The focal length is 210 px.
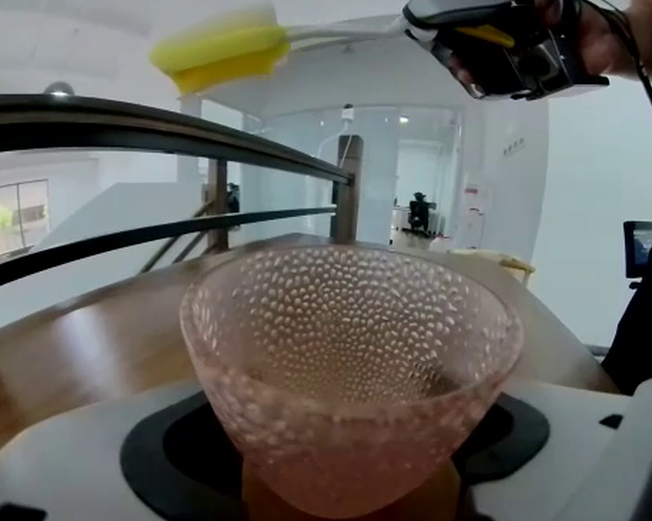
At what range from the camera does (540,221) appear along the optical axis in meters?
1.002

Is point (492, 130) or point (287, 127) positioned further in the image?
point (287, 127)

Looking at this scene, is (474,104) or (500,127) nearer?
(500,127)

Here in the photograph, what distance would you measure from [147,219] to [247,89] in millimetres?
2975

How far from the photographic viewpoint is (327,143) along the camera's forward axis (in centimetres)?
339.7

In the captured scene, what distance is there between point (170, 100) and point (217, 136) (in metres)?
3.177

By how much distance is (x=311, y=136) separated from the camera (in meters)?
3.477

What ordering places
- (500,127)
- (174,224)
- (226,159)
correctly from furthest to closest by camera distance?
(500,127) → (226,159) → (174,224)

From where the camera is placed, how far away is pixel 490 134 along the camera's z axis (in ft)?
6.660

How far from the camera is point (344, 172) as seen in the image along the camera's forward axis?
127.6 centimetres

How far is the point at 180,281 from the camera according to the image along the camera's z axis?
319mm

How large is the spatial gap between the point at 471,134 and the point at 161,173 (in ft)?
14.642

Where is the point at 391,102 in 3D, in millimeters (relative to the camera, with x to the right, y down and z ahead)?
(943, -2395, 2715)

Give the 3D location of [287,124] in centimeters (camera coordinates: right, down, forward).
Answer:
(-74.3, -249.8, 359.5)

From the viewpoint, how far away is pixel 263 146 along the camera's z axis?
0.591 m

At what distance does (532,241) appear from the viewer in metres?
1.087

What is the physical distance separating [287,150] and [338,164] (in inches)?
31.69
